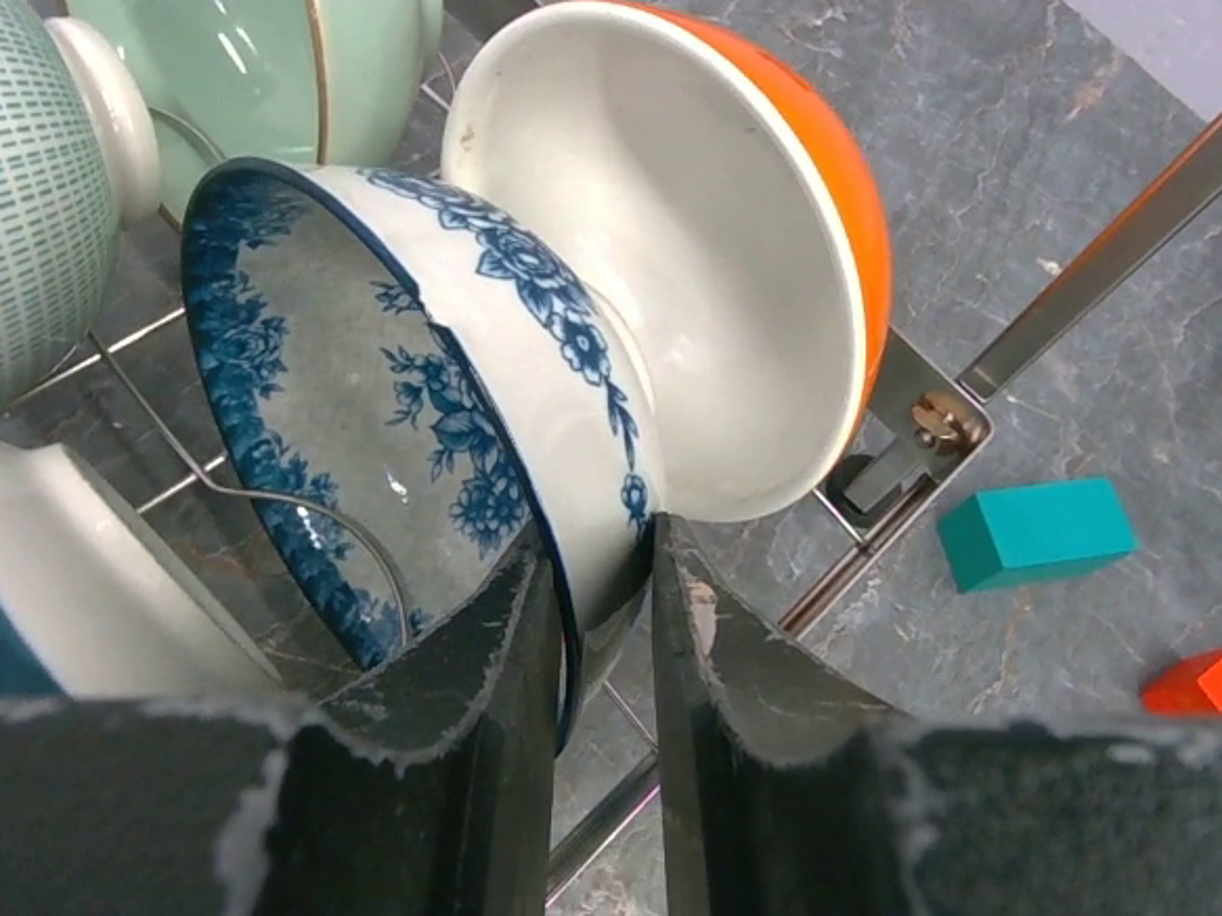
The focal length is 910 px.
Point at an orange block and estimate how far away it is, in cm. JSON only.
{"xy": [1218, 684], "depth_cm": 26.0}
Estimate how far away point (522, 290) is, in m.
0.13
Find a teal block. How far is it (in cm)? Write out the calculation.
Location: (1028, 533)
Endpoints: (944, 546), (1129, 520)
Size in the image = √((1129 − 944)² + (546 − 520)²) = 187 px
Real size ≈ 5.7 cm
Depth = focal length × real size ÷ size in the image = 910 × 5.7 ÷ 187 = 27.7 cm
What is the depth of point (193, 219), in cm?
16.7
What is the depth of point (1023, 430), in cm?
32.0
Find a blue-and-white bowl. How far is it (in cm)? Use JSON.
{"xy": [424, 382], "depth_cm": 19.5}
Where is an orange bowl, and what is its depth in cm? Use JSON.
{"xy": [751, 61], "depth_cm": 16.6}
